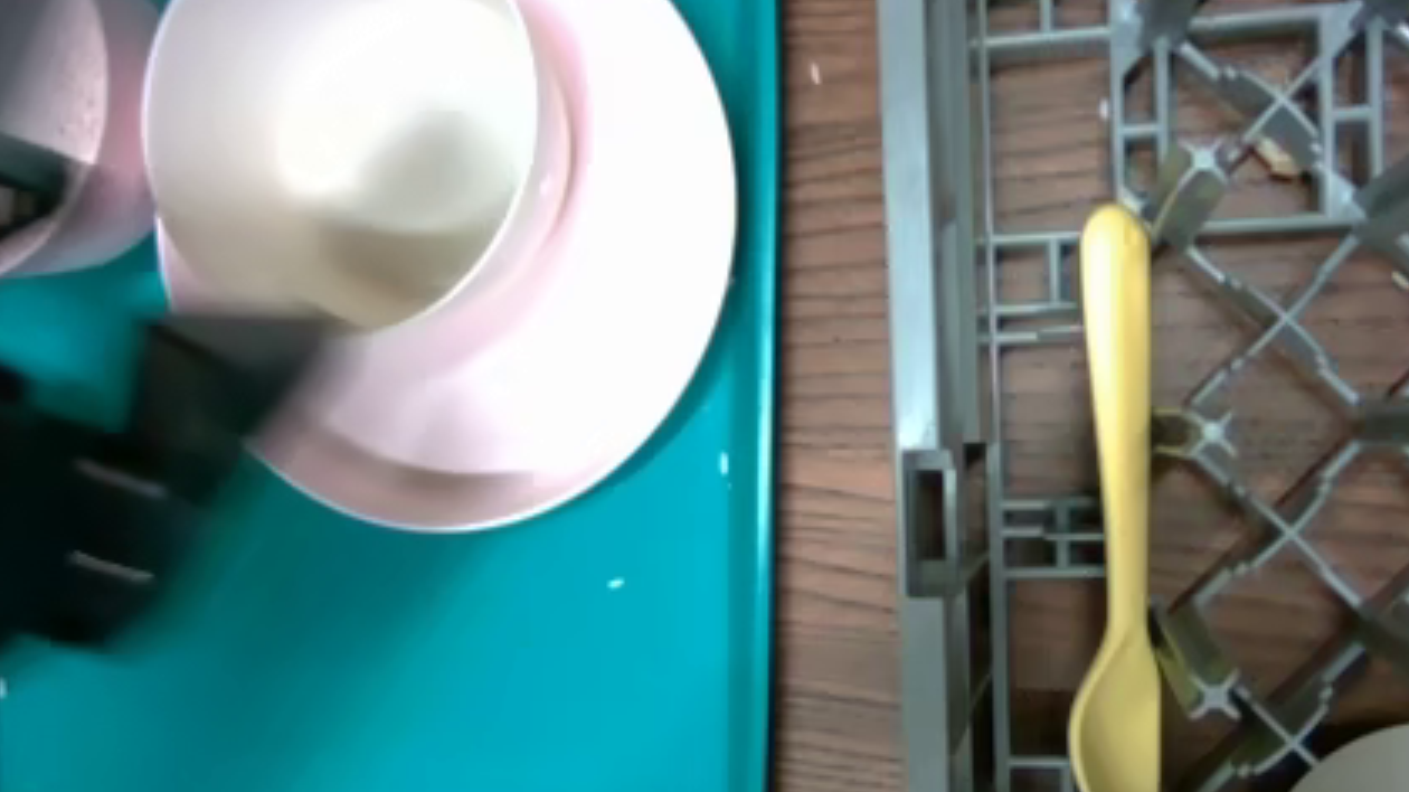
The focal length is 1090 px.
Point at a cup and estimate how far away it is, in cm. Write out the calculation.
Pixel: (360, 135)
Edge pixels: (155, 190), (530, 34)
Apparent size = √((530 − 155)² + (190 − 34)²) = 406 px
Actual size ≈ 11.9 cm
Depth = focal length × actual size ÷ apparent size = 1090 × 11.9 ÷ 406 = 31.9 cm
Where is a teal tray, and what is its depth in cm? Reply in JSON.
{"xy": [404, 696], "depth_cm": 35.3}
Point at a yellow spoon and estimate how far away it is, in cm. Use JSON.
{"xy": [1118, 696], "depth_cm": 26.2}
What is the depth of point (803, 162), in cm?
31.6
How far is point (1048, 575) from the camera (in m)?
0.30
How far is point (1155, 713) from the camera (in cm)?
27.0
